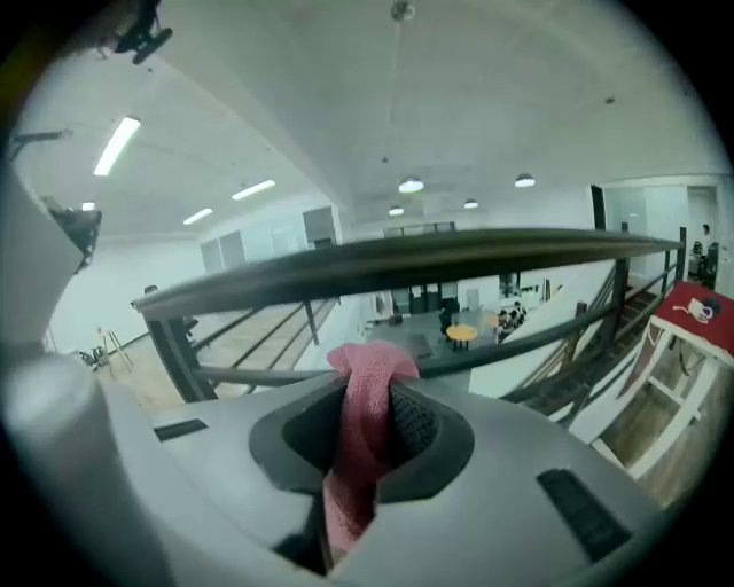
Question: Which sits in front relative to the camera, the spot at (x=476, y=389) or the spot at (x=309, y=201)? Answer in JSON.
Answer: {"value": "spot at (x=476, y=389)"}

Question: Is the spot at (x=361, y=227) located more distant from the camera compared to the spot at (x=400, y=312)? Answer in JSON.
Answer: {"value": false}

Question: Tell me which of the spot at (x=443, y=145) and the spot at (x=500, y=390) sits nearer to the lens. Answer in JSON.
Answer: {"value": "spot at (x=500, y=390)"}

